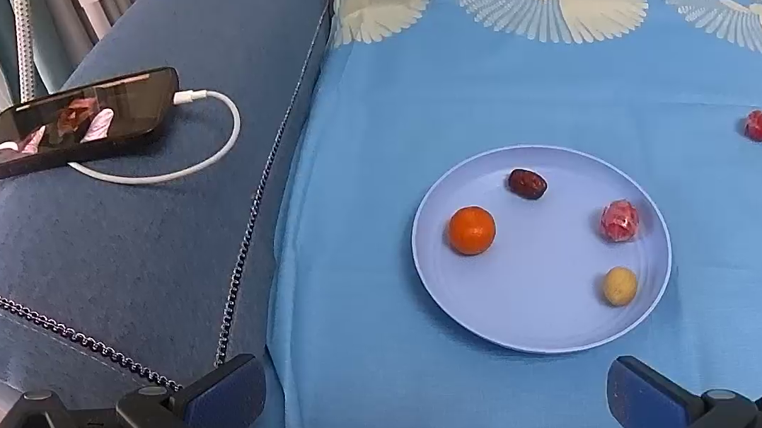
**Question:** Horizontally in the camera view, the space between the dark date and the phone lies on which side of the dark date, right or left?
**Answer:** left

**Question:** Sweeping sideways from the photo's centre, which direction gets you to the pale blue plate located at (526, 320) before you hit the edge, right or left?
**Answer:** right

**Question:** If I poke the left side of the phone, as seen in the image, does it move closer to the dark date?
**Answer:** yes

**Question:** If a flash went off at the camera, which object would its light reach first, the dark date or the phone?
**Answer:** the phone

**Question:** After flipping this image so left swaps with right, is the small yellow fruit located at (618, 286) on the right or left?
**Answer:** left

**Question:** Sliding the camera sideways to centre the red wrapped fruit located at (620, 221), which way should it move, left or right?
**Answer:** right

